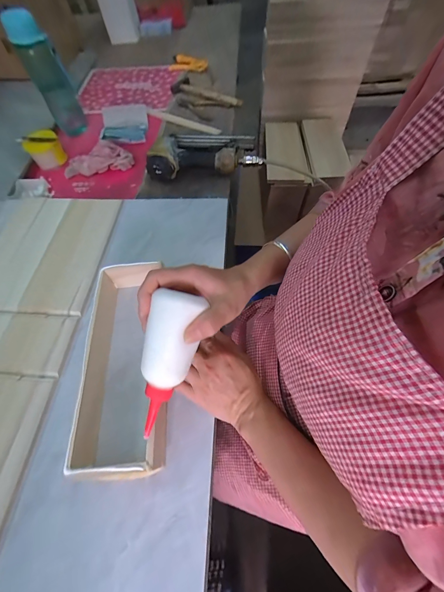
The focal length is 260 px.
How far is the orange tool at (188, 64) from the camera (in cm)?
86.9
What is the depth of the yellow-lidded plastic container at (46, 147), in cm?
65.0
